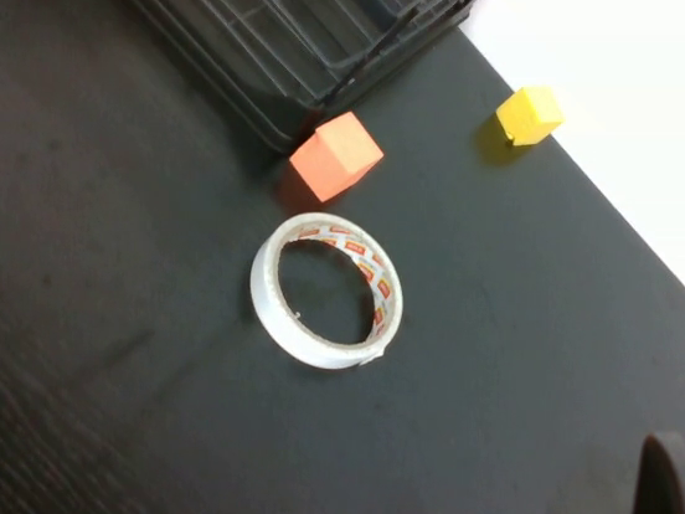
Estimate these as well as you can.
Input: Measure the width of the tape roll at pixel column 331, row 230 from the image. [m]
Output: The tape roll at pixel column 331, row 230 measures 0.097 m across.
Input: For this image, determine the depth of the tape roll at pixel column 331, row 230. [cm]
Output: The distance between the lens and the tape roll at pixel column 331, row 230 is 48.4 cm.
